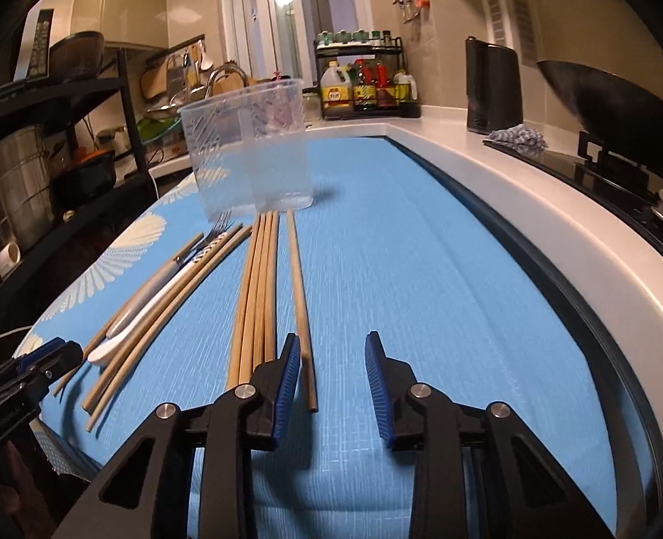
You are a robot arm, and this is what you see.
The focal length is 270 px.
measured depth of point (487,235) (mm) = 222
est. distance point (435,324) to point (234,57) (mm) = 1569
point (128,182) distance to camera (mm) = 650
point (346,420) range from camera (mm) = 104
point (435,324) depth estimate (mm) = 144
point (452,344) z-depth (mm) = 130
distance from camera to point (234,57) (mm) = 1028
